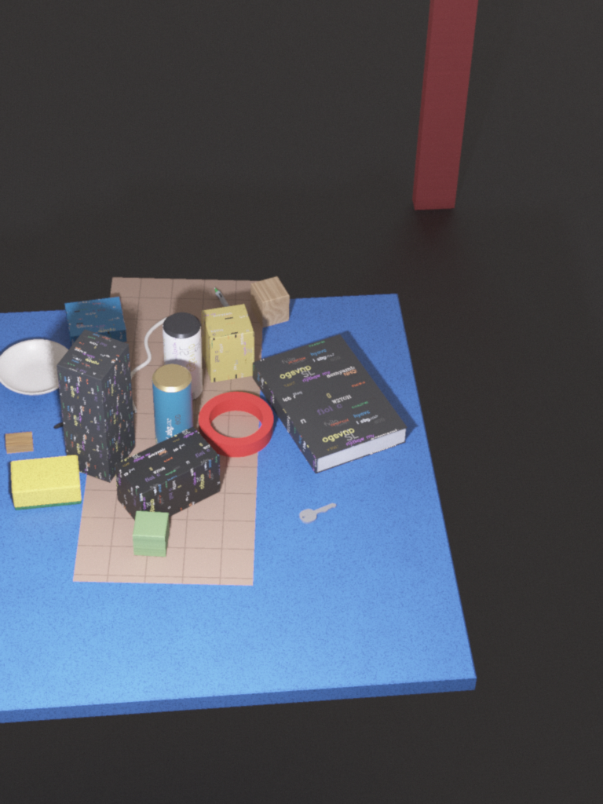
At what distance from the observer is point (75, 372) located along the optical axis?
219.9cm

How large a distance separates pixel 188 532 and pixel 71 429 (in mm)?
210

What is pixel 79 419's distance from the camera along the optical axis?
226.3 centimetres

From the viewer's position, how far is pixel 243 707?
3.104m

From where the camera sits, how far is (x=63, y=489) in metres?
2.277

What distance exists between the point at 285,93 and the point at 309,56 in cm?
18.1

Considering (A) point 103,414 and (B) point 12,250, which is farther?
(B) point 12,250

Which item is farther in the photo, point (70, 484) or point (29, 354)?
point (29, 354)

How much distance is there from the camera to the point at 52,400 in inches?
96.05

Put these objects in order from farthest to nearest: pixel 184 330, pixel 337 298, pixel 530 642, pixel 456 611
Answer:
pixel 530 642
pixel 337 298
pixel 184 330
pixel 456 611

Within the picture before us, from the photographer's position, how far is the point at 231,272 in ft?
12.906

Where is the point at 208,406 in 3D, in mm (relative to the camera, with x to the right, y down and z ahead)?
(-131, 6, 2405)

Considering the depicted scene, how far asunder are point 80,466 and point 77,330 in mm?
258

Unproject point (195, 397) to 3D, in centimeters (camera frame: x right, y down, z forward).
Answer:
(-15.1, -0.6, 244.0)

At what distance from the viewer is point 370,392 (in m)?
2.422

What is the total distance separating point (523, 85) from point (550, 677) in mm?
1883

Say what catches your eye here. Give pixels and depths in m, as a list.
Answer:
- box [228, 342]: 2.422 m
- can [172, 401]: 2.288 m

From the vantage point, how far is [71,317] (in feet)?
8.274
